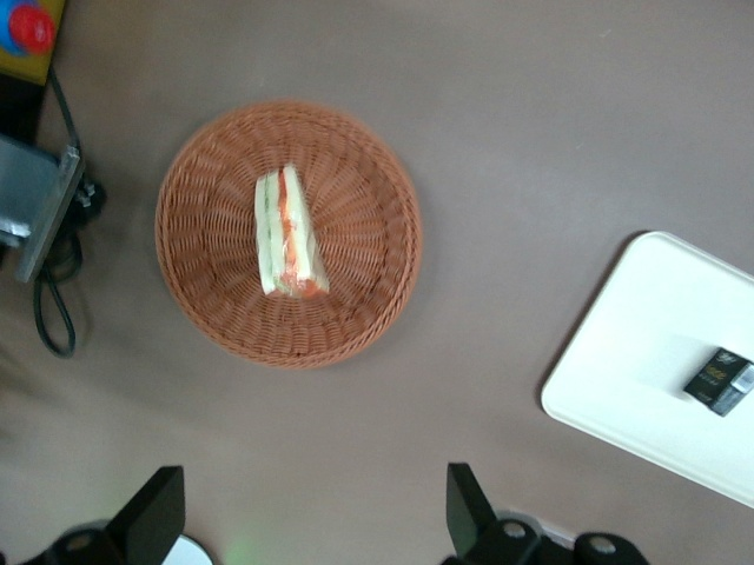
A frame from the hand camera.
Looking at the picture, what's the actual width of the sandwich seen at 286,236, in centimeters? 5.9 cm
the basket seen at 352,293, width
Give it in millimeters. 289 mm
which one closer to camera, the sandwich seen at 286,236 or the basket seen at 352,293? the sandwich
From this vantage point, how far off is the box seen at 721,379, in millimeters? 550 mm
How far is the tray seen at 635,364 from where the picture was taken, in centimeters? 58.2 cm
